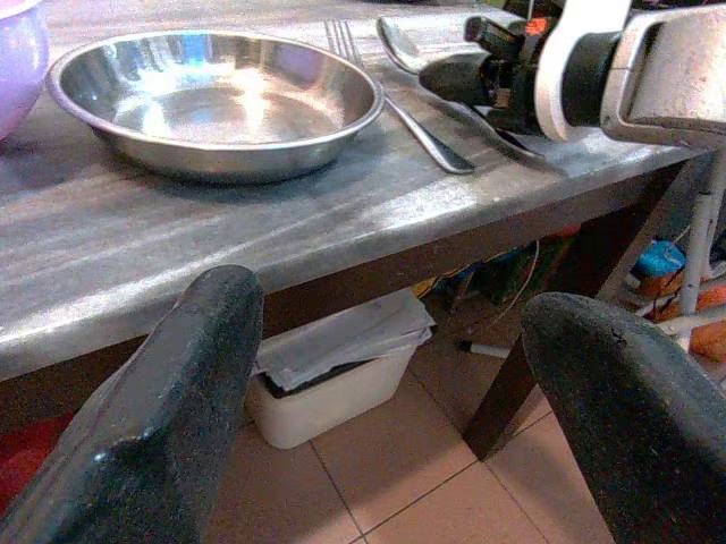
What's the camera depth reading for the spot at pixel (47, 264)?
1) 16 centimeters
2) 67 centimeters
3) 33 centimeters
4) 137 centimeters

1)

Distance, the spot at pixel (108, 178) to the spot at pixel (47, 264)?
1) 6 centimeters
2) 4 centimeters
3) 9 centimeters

1)

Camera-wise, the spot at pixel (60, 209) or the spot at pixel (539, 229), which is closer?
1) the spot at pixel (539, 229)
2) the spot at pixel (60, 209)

2)

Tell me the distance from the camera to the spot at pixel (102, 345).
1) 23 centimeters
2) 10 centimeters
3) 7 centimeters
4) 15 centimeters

4)

